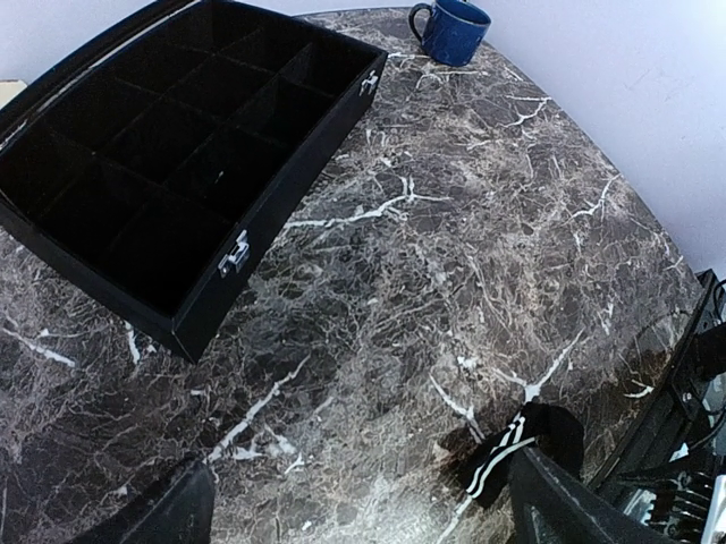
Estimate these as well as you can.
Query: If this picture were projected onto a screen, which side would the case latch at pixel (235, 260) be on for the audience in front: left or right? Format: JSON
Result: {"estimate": "left"}
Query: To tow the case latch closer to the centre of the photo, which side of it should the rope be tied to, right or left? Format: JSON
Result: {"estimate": "right"}
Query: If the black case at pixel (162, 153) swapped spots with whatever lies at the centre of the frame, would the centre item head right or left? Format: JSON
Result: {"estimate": "left"}
